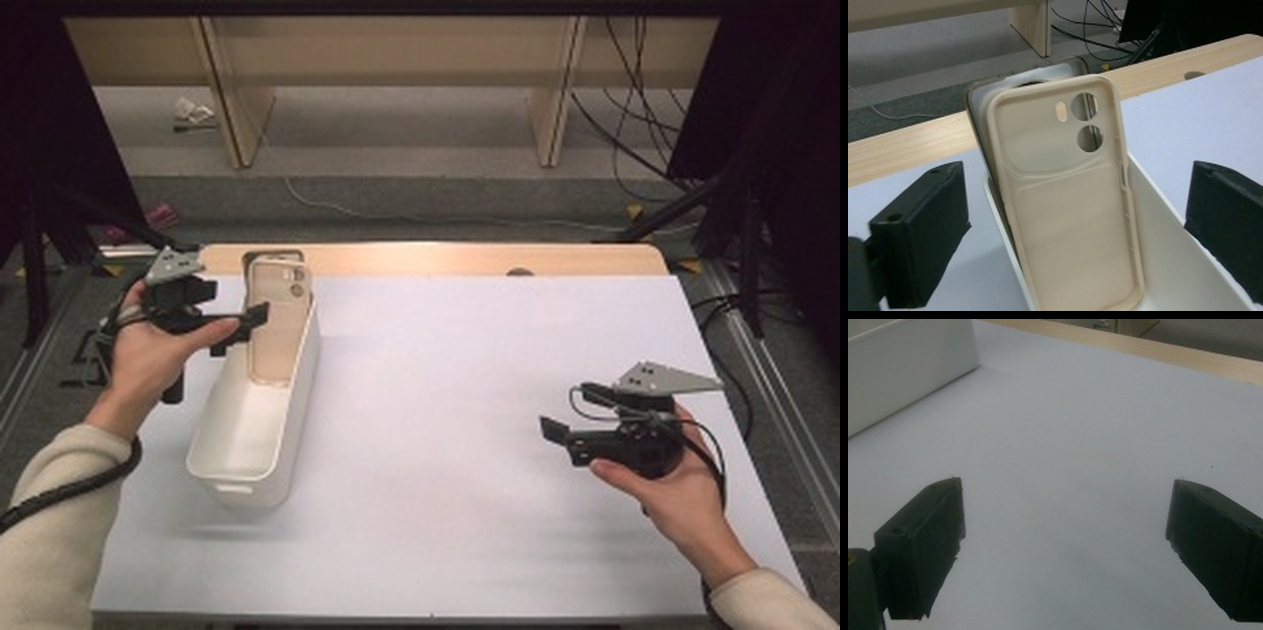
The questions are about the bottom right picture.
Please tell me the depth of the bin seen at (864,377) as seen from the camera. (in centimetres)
29.4 cm

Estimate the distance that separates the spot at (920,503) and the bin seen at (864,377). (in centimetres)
30.1 cm

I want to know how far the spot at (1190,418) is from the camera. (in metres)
0.276 m

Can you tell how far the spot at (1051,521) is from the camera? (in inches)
8.5 in

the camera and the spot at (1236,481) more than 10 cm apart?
yes

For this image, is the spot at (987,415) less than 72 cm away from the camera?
yes

